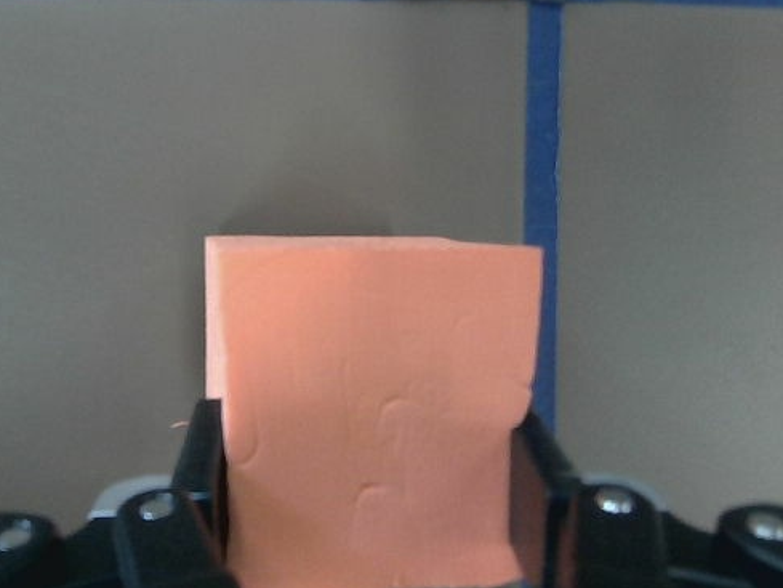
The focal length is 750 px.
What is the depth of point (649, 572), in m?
0.091
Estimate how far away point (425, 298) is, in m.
0.135
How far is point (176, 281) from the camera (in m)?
0.194
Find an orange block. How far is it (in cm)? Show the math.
Location: (372, 359)
Edge pixels: (223, 420), (519, 420)
Size in pixels = 519 - 223 = 296 px
Actual size: about 5.5 cm
Distance from the camera = focal length * actual size / size in pixels = 750 * 5.5 / 296 = 13.9 cm
